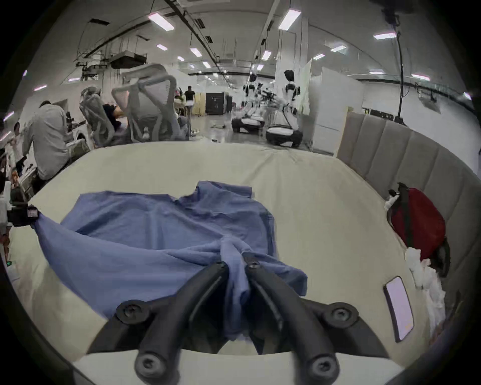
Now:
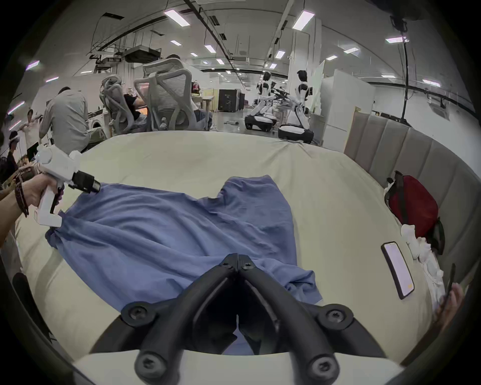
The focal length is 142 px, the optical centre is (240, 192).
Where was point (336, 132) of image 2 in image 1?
[327, 132]
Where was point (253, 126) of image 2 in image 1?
[240, 129]
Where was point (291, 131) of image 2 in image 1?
[279, 133]
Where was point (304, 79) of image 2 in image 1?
[291, 79]
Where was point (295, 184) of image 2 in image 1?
[278, 215]
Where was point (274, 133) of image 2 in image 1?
[262, 136]
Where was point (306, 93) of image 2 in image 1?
[294, 93]
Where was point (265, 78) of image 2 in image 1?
[251, 79]
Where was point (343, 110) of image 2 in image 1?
[332, 109]
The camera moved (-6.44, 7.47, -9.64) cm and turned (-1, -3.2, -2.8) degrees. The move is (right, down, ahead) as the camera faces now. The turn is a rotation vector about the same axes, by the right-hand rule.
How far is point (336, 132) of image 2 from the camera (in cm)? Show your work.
Match in image 1: (327, 132)
Lens distortion: too large to triangulate
Depth by eye ≈ 230.8 cm
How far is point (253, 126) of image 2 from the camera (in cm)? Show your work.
Match in image 1: (240, 129)
Lens distortion: too large to triangulate
Depth by eye ≈ 331.9 cm
